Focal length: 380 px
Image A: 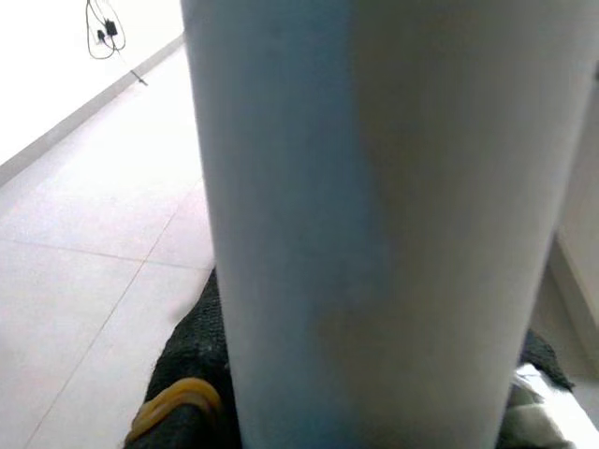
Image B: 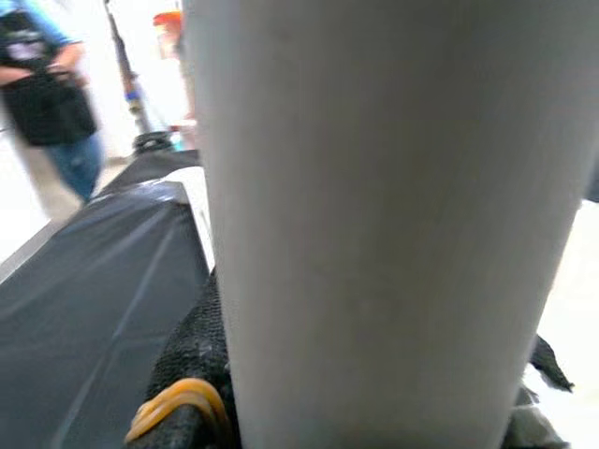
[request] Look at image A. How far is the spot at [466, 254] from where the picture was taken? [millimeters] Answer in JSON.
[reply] {"value_mm": 48}
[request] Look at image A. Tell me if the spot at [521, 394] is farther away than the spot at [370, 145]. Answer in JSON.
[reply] {"value": true}
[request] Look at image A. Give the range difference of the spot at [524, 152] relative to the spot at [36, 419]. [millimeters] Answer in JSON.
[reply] {"value_mm": -835}
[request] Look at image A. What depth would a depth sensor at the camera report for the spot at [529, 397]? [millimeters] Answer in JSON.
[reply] {"value_mm": 63}
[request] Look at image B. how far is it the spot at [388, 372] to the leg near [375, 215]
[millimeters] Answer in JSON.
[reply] {"value_mm": 25}
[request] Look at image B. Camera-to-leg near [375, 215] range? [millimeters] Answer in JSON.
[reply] {"value_mm": 45}
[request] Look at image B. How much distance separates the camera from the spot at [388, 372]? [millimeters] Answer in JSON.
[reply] {"value_mm": 55}
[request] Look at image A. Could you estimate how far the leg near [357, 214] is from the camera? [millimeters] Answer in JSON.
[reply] {"value_mm": 46}
